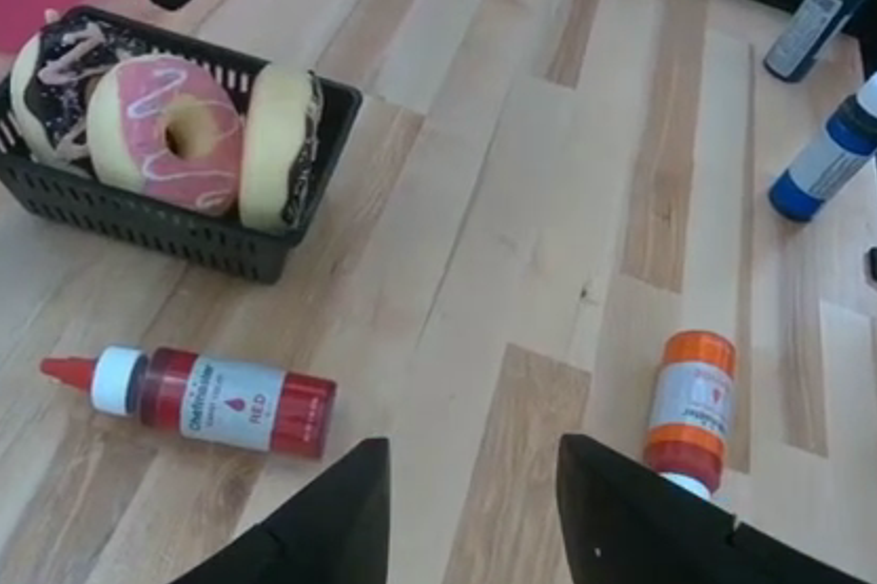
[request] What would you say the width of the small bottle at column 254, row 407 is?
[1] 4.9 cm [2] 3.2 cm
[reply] [2] 3.2 cm
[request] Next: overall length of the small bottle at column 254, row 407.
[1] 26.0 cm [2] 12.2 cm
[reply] [2] 12.2 cm
